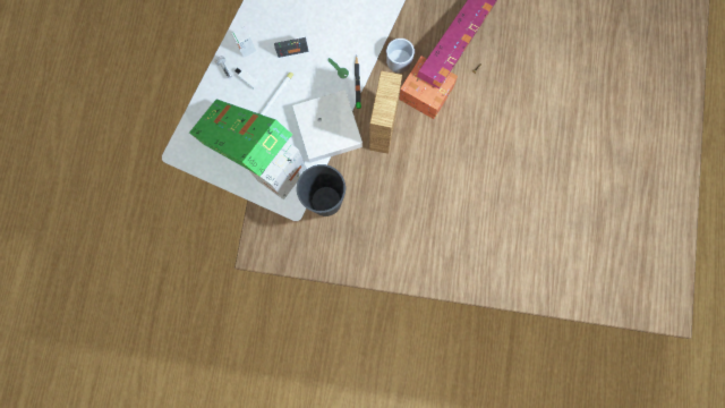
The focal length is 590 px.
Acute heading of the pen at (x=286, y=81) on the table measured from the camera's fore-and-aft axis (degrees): 37 deg
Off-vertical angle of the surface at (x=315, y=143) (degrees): 90 deg
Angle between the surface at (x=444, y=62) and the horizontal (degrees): 15 deg
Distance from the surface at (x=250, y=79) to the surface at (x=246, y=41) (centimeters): 6.6 centimetres
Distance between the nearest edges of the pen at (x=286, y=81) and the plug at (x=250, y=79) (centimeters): 3.3 centimetres
